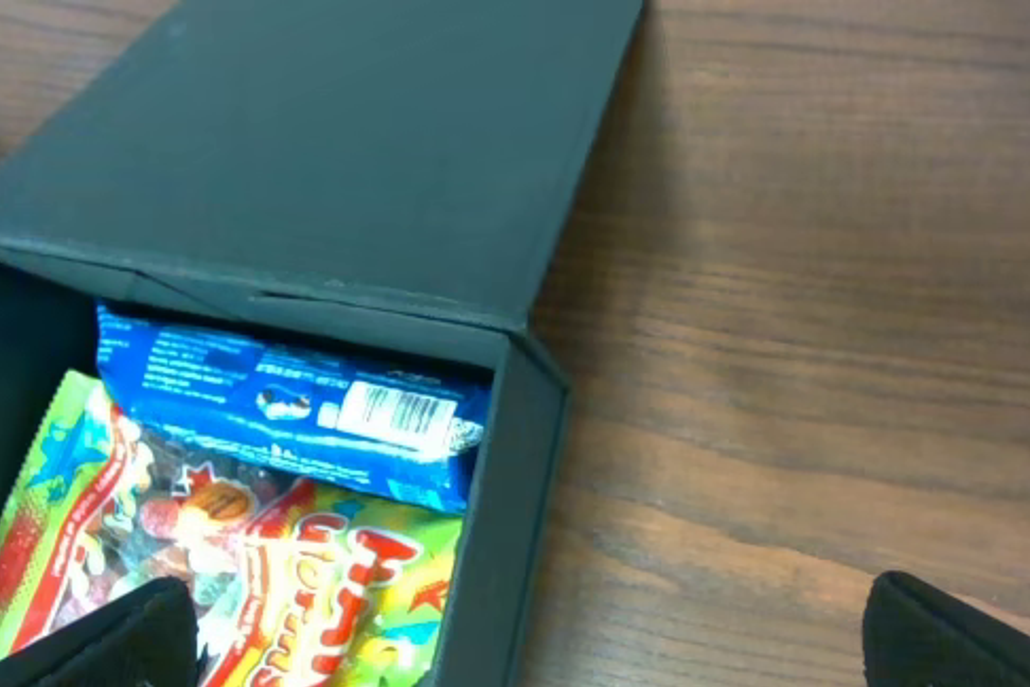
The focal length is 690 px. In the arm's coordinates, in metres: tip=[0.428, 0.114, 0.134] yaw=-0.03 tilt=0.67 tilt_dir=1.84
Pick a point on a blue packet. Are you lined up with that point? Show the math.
Blue packet: at (363, 425)
Where the gripper would land if lowered straight down: (617, 569)
Offset right in the picture ≈ -0.071 m
Offset up in the picture ≈ 0.044 m
Picture right, in the arm's axes = (cos(yaw), sin(yaw)) = (cos(-0.03), sin(-0.03)) = (1.000, -0.030)
Picture up, in the arm's axes = (-sin(yaw), cos(yaw)) = (0.030, 1.000)
Move = offset right · picture right + offset up · picture up = -0.071 · (1.000, -0.030) + 0.044 · (0.030, 1.000) = (-0.070, 0.046) m
New position = tip + move = (0.428, 0.114) + (-0.070, 0.046) = (0.358, 0.160) m
Length of the move = √((-0.070)² + 0.046²) = 0.084 m
Lined up (within 0.02 m)? 0.084 ≥ 0.02, so no
